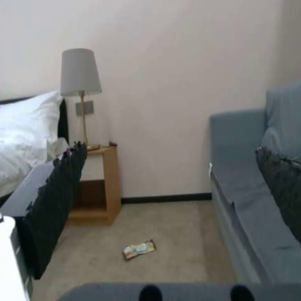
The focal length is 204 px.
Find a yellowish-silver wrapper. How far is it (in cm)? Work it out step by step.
Position in the image: (139, 250)
Opposite edges: (122, 254), (154, 243)
Apparent span = sqrt((154 - 122)**2 + (254 - 243)**2) = 34 px
Real span ~ 20.4 cm
Distance = focal length * real span / apparent span = 204 * 20.4 / 34 = 122.4 cm
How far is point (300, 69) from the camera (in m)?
1.595
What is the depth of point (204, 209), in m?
1.649
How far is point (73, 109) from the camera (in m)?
1.920
